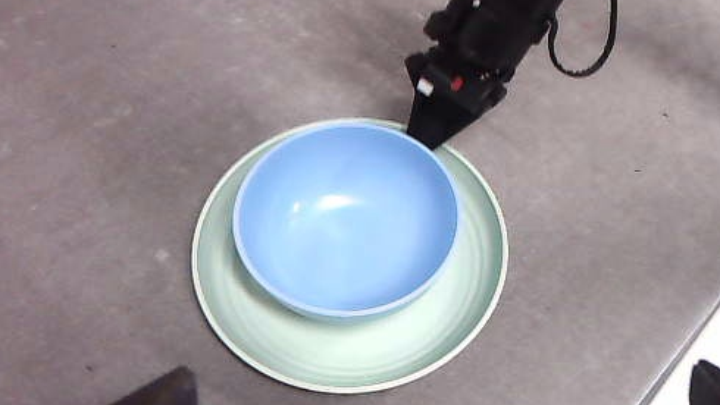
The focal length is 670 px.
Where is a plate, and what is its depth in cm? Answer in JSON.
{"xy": [463, 310], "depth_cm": 43.9}
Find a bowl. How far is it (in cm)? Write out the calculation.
Location: (344, 214)
Opposite edges: (232, 220), (457, 220)
Span in pixels = 457 - 232 = 225 px
Physical span ≈ 14.4 cm
Distance from the camera = focal length · physical span / span in pixels = 670 · 14.4 / 225 = 42.9 cm
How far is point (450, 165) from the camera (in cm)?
50.9
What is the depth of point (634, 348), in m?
0.444
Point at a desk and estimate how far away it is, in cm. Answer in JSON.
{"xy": [112, 44], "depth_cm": 55.9}
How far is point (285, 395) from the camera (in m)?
0.394
